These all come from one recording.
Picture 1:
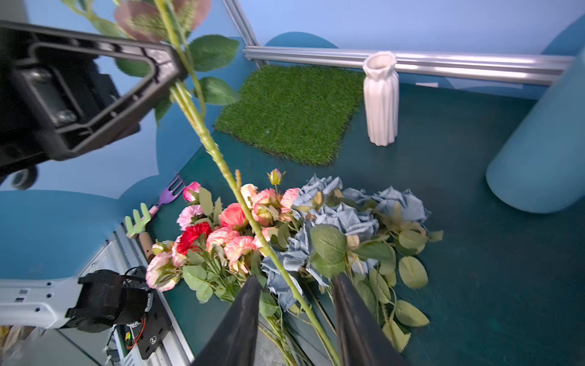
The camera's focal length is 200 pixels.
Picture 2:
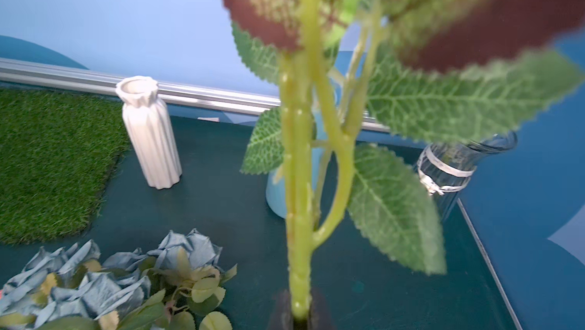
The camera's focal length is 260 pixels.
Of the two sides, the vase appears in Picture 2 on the left.
